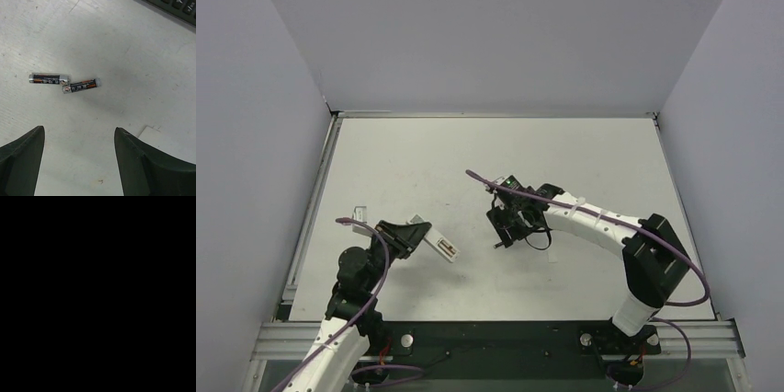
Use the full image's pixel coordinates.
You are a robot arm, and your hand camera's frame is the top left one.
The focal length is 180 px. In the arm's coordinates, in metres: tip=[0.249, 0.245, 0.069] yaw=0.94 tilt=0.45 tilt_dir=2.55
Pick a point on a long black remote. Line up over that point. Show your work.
Long black remote: at (192, 11)
Where the gripper would land: (80, 100)
Gap right in the image ≈ 0.095 m
Gap up in the image ≈ 0.093 m
Image right, in the arm's axes = (cos(yaw), sin(yaw)) = (cos(0.94), sin(0.94)) = (0.590, 0.808)
Image up, in the arm's axes = (-sin(yaw), cos(yaw)) = (-0.808, 0.590)
Move = gap right × image right + gap up × image up = 0.095 × (0.590, 0.808) + 0.093 × (-0.808, 0.590) = (-0.019, 0.132) m
Target = tip + move = (0.249, 0.245) + (-0.019, 0.132) = (0.230, 0.377) m
Length of the move = √((-0.019)² + 0.132²) = 0.133 m
Already lined up (within 0.02 m)? 0.133 ≥ 0.02, so no
